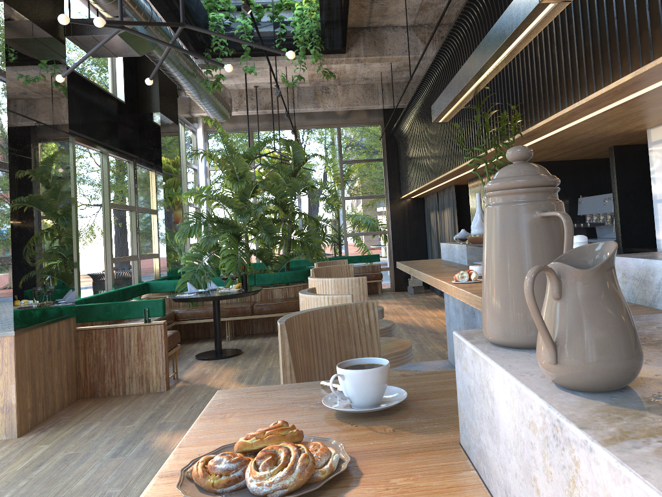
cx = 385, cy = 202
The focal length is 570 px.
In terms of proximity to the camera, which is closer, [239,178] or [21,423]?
[21,423]

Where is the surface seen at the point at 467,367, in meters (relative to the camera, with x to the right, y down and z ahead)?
(0.10, 0.20, 0.70)

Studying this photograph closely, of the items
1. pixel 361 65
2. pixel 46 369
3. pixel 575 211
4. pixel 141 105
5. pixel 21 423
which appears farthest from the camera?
pixel 361 65

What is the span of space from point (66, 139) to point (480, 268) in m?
4.20

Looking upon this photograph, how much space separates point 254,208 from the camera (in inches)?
332

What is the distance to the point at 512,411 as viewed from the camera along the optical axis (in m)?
0.53

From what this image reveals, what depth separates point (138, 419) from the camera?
14.7ft

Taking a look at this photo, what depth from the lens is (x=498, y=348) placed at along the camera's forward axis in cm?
65

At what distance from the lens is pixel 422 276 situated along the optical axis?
3807 millimetres

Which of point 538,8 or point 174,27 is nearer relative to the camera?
point 538,8

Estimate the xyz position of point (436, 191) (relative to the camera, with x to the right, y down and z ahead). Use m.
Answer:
(0.96, -0.20, 11.01)

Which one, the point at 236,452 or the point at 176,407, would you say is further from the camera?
the point at 176,407

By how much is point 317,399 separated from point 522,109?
399 cm

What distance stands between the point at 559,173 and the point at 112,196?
566 centimetres

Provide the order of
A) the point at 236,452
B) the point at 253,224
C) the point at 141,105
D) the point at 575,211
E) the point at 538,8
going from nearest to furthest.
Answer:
the point at 236,452 → the point at 538,8 → the point at 575,211 → the point at 141,105 → the point at 253,224

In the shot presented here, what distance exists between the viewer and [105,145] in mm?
7158

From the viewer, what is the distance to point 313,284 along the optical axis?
3.04 metres

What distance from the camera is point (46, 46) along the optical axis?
5.02 m

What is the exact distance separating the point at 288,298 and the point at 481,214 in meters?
4.50

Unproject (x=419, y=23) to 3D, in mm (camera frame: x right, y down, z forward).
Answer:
(504, -2714, 8714)

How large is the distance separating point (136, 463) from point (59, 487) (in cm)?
43

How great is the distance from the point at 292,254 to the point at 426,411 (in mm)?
8006

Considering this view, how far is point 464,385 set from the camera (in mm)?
728
